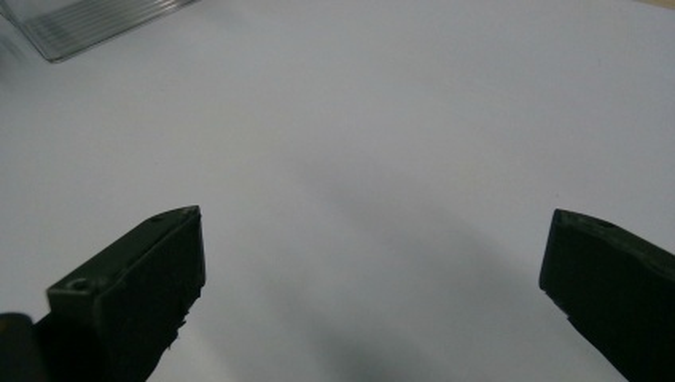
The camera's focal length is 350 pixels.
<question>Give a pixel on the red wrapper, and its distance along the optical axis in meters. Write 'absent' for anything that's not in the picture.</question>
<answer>absent</answer>
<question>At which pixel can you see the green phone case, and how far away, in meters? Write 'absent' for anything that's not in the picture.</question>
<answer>absent</answer>
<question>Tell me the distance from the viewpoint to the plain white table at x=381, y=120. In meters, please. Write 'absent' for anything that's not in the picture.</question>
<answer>approximately 0.220 m</answer>
